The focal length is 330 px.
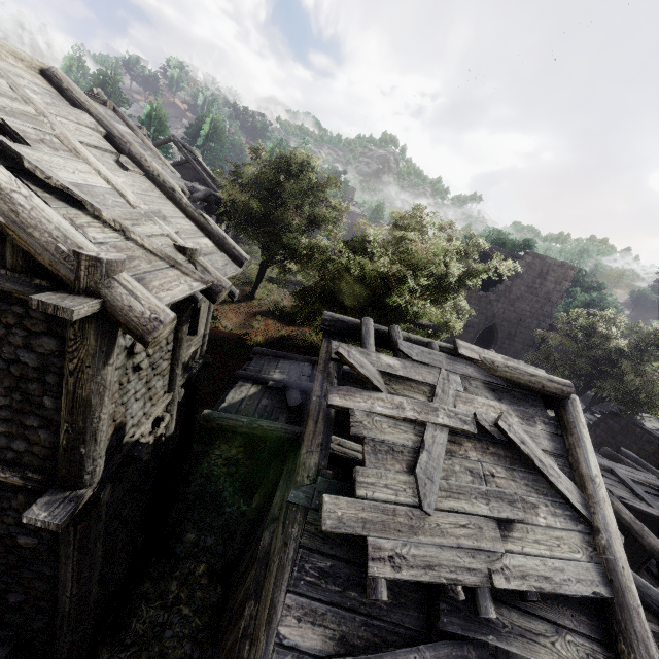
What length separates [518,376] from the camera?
645 centimetres

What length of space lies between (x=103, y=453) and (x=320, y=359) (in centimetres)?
372

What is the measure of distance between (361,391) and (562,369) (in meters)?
19.4

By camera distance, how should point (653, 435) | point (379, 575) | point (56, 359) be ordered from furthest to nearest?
point (653, 435) → point (56, 359) → point (379, 575)

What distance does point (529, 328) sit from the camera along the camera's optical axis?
83.6 ft

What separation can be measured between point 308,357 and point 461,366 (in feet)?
21.3

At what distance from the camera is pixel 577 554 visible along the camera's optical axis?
477cm

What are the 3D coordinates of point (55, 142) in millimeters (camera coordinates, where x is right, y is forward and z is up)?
(-4818, 5785, 3281)

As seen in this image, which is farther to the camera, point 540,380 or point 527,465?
point 540,380

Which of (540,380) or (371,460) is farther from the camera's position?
(540,380)

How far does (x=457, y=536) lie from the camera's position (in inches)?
167

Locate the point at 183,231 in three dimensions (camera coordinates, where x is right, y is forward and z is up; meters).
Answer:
(-3.30, 7.47, 2.23)

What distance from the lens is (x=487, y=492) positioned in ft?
15.5

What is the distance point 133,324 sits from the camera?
4172mm

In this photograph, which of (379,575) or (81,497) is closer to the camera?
(379,575)

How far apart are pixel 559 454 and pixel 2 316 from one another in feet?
29.0

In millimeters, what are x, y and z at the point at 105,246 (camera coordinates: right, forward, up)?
(-3181, 4680, 1177)

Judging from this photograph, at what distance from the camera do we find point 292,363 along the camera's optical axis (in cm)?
1150

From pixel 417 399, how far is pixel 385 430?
3.13ft

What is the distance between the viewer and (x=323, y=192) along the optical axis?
63.2 feet

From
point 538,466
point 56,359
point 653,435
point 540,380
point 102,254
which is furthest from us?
point 653,435

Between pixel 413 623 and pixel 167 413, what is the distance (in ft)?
18.6

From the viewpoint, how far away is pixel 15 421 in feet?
15.4
